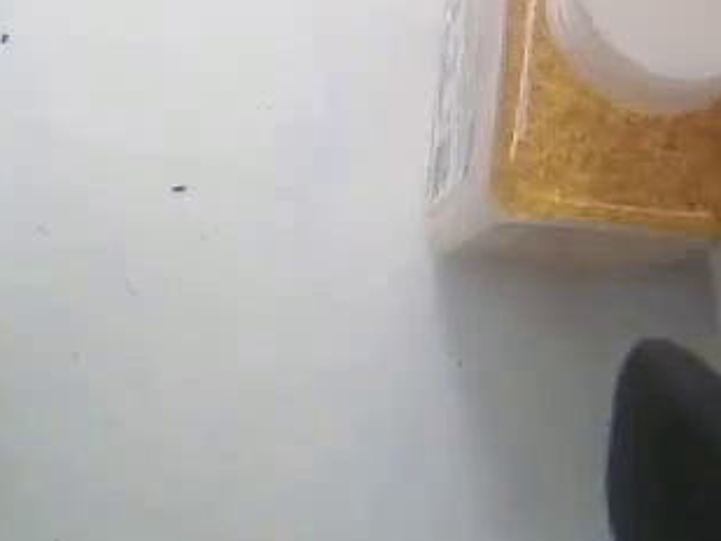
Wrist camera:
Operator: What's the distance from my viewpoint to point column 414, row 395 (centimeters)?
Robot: 34.5cm
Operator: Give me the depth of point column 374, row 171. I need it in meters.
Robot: 0.353m
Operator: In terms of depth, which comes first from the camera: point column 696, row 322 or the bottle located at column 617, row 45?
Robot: The bottle located at column 617, row 45
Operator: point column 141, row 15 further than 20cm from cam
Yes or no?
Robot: Yes
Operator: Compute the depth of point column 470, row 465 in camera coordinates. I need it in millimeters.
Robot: 343mm
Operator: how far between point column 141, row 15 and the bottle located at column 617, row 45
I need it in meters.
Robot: 0.193m
